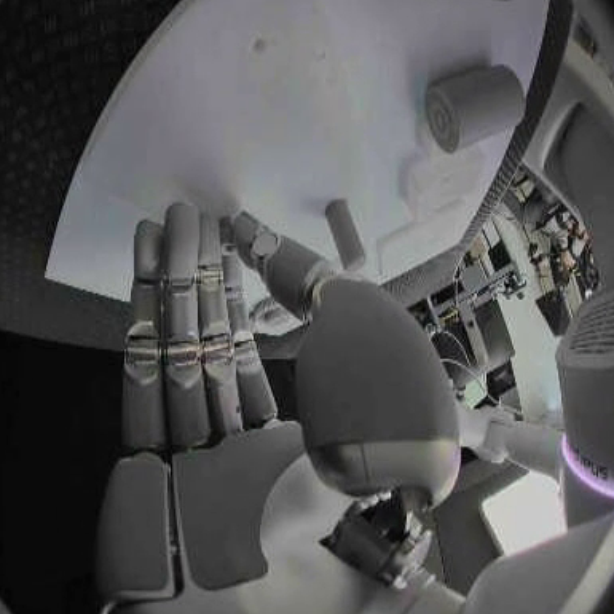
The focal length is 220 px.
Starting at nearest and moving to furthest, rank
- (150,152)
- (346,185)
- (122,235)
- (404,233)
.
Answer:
(150,152), (122,235), (346,185), (404,233)

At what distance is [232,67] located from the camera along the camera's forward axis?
0.057 m

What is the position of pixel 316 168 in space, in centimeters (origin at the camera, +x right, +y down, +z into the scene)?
(0.7, -6.5, 11.5)

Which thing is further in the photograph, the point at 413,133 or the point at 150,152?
the point at 413,133

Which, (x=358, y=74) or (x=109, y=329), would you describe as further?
(x=109, y=329)

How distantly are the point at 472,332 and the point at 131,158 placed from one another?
1.513 meters

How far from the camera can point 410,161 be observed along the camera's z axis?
0.443ft

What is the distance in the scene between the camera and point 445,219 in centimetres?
22.9

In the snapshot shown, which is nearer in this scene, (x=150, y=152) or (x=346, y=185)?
(x=150, y=152)

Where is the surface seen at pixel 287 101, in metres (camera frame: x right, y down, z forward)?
(-0.006, -0.072, 0.077)

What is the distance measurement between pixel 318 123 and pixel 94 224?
0.427 feet

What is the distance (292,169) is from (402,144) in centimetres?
7.7

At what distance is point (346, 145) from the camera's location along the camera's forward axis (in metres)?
0.109

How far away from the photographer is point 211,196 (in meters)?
0.101

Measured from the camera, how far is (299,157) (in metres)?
0.104

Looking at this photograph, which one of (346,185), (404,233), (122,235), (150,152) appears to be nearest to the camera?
(150,152)

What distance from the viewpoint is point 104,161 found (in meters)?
0.057

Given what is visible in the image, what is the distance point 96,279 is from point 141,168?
103 millimetres

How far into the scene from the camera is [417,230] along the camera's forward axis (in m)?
0.225

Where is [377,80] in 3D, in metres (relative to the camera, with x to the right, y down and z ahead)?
(0.037, -0.088, 0.080)

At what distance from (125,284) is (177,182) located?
0.333 ft

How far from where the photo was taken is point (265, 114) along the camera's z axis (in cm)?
7.7
